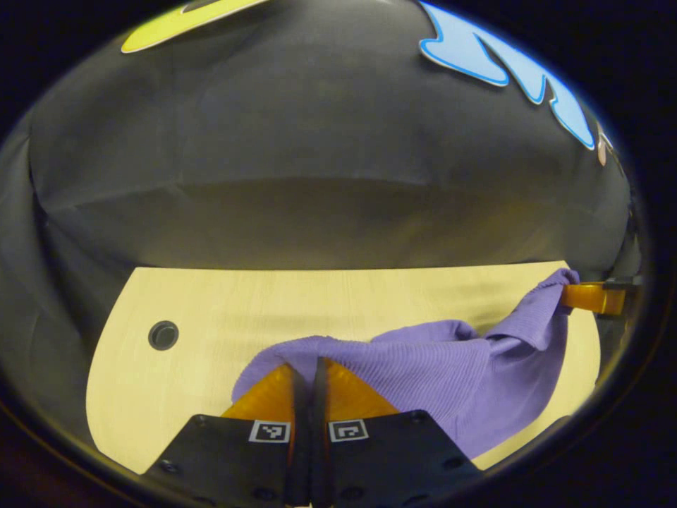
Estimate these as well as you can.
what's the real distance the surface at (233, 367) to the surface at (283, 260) 19.9 cm.
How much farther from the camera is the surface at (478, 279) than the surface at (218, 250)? 7.3 cm.
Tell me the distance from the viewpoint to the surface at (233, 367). 22.5 cm.
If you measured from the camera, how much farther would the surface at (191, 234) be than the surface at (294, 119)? 10.2 cm.
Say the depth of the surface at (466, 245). 36.0 cm.
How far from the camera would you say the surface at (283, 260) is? 35.0 cm.
